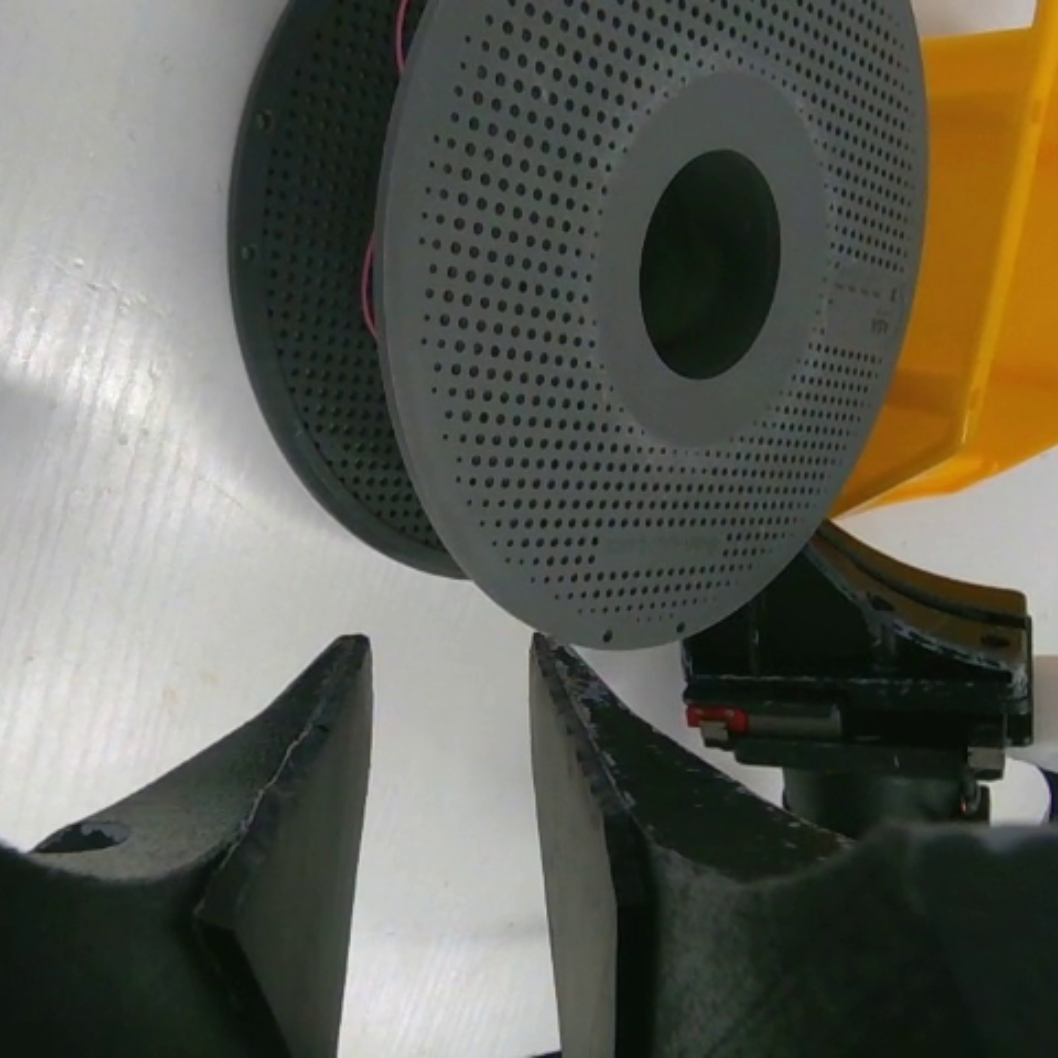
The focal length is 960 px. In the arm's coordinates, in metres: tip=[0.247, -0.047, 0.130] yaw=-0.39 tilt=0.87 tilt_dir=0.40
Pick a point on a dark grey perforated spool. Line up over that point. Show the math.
Dark grey perforated spool: pixel (627, 479)
Where the gripper would land: (160, 504)
Error right in the image: about 0.090 m
Error up in the image: about 0.005 m
Image right, in the arm's axes = (cos(yaw), sin(yaw)) = (cos(-0.39), sin(-0.39)) = (0.925, -0.380)
Image up, in the arm's axes = (-sin(yaw), cos(yaw)) = (0.380, 0.925)
Move = error right * image right + error up * image up = 0.090 * (0.925, -0.380) + 0.005 * (0.380, 0.925) = (0.085, -0.030) m
New position = tip + move = (0.247, -0.047) + (0.085, -0.030) = (0.332, -0.077) m
Distance to move = sqrt(0.085^2 + (-0.030)^2) = 0.090 m
Lined up before the move (within 0.02 m)? 0.090 >= 0.02, so no
